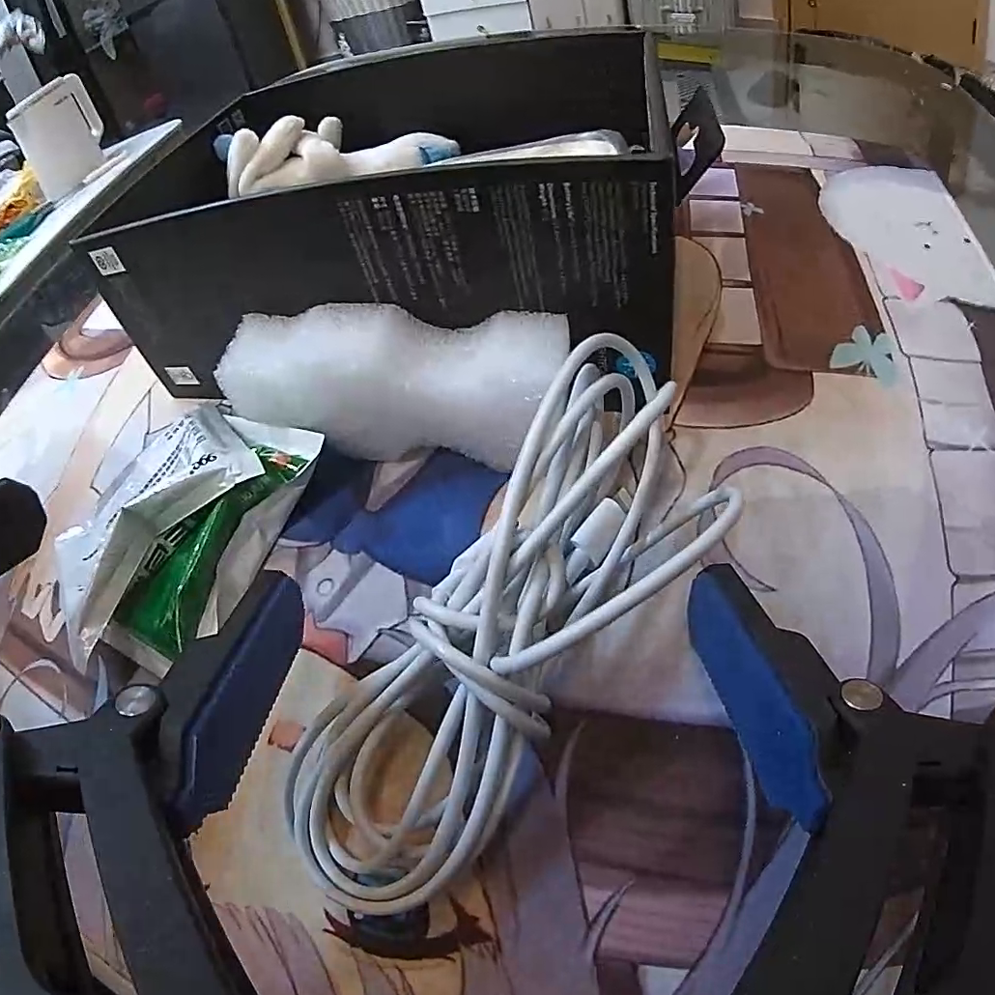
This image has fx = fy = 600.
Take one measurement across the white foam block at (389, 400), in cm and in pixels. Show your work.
Real size: about 4.0 cm
Opposite edges: (385, 458), (396, 307)
Size in pixels = sqrt((396 - 385)^2 + (458 - 307)^2) = 151 px
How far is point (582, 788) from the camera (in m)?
0.100
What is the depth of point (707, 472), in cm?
14.3
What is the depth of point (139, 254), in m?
0.146
